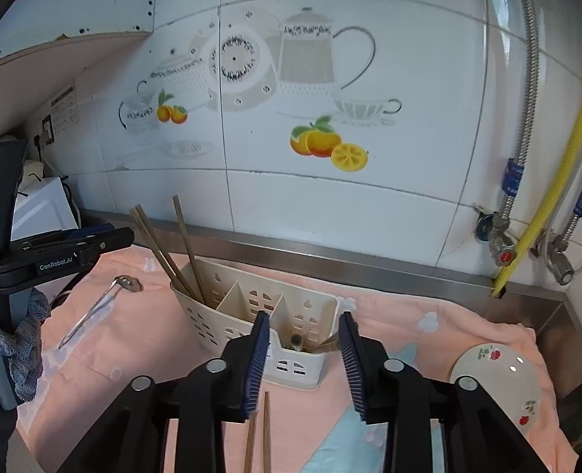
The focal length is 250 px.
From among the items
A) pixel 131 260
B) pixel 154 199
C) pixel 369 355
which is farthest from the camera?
pixel 131 260

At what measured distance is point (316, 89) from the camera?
0.869 ft

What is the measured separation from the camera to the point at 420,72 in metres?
0.215

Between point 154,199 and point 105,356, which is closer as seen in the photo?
point 105,356

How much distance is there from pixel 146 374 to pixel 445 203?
1.642 ft

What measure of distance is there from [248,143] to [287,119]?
66 mm

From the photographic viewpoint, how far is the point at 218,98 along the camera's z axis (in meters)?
0.302

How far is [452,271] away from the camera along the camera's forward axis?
0.333 m

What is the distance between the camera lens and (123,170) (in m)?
0.426

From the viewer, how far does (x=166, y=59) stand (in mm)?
279

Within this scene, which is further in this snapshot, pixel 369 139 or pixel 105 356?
pixel 105 356

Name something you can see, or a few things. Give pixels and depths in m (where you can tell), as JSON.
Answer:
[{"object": "metal slotted ladle", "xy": [129, 283], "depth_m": 0.435}, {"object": "light blue cloth", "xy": [343, 470], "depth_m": 0.203}, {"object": "cream slotted utensil caddy", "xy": [236, 312]}, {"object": "small flowered dish", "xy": [497, 382], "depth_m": 0.253}]

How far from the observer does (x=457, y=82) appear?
0.665 feet

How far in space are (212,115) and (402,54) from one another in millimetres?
257

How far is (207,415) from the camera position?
0.176ft

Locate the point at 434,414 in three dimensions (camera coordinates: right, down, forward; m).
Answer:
(0.045, 0.056, 0.056)

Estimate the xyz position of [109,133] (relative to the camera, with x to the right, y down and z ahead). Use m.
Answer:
(-0.363, -0.212, 0.382)

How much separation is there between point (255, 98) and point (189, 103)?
10.6 centimetres
